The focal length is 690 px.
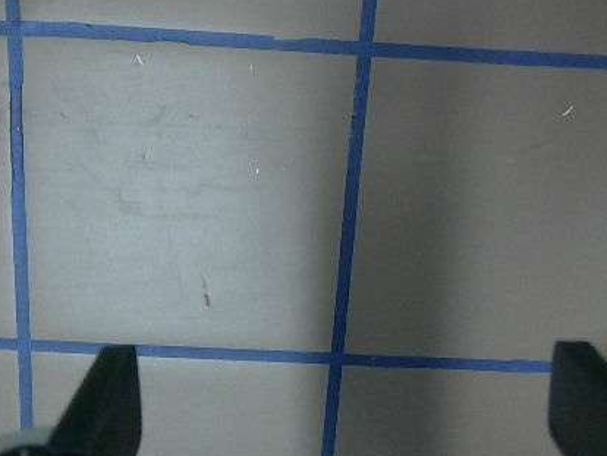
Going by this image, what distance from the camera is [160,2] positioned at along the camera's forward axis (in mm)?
451

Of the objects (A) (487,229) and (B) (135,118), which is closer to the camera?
(B) (135,118)

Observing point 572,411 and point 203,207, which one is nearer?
point 572,411

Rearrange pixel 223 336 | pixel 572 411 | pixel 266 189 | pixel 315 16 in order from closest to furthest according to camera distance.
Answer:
pixel 572 411 → pixel 315 16 → pixel 266 189 → pixel 223 336

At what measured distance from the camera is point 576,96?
48.2 centimetres

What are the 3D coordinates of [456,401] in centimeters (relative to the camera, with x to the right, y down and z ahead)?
(12.1, 13.6, 55.2)

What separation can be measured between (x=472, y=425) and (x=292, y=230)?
219mm

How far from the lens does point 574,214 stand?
508 mm

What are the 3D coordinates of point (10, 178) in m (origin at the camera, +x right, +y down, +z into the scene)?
(-0.208, -0.035, 0.483)

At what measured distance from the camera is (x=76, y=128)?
0.47 m

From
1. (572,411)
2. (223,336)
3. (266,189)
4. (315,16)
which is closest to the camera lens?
(572,411)

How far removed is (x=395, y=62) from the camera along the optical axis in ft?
1.54

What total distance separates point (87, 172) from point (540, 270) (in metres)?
0.34

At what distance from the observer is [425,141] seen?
487 millimetres

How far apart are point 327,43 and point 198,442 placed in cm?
32.5

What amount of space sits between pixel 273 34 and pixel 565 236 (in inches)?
10.27

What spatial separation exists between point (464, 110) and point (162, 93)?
0.21 metres

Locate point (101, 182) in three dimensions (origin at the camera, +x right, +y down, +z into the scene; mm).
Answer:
(-144, -33, 487)

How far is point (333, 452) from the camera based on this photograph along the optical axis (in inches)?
22.12

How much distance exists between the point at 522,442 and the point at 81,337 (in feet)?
1.18

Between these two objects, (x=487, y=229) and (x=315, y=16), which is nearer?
(x=315, y=16)

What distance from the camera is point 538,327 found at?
0.54 meters

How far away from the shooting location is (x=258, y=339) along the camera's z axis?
20.83 inches
